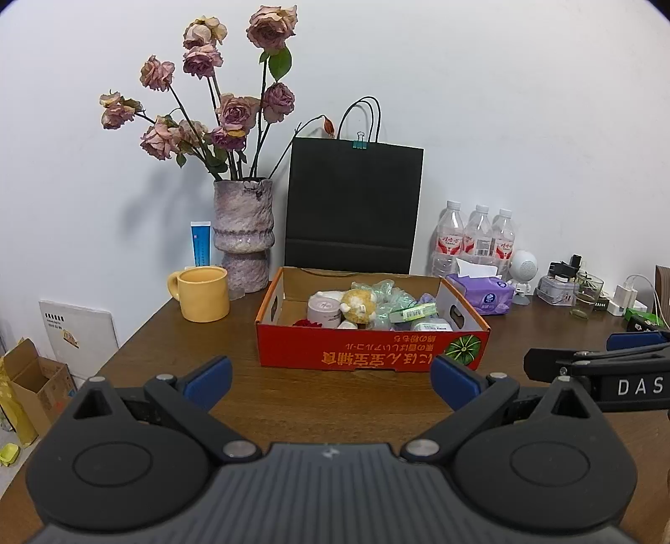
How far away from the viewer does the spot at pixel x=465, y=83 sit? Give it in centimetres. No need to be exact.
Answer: I'd say 59 cm.
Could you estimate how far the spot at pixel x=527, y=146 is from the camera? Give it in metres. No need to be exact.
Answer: It's about 0.64 m away.
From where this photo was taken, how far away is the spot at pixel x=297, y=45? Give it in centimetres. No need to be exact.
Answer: Approximately 57 cm.
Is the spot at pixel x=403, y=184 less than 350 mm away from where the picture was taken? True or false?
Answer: False.
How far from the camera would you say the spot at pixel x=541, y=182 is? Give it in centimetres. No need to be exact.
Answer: It's about 67 cm away.
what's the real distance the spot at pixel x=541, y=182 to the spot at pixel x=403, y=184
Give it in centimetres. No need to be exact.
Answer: It's about 44 cm.
